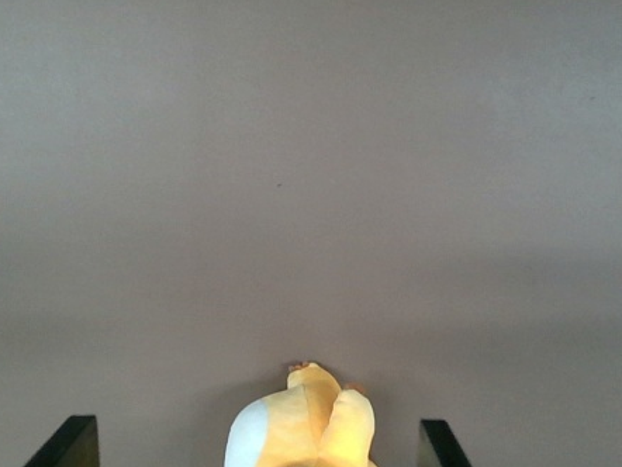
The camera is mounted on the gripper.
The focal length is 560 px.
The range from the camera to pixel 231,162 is 0.511 m.
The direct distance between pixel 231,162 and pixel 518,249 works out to 0.278 m.
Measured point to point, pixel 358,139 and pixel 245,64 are 0.122 m apart.
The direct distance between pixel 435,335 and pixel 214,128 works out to 0.283 m.
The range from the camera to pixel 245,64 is 0.500 m.
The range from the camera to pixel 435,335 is 0.533 m.
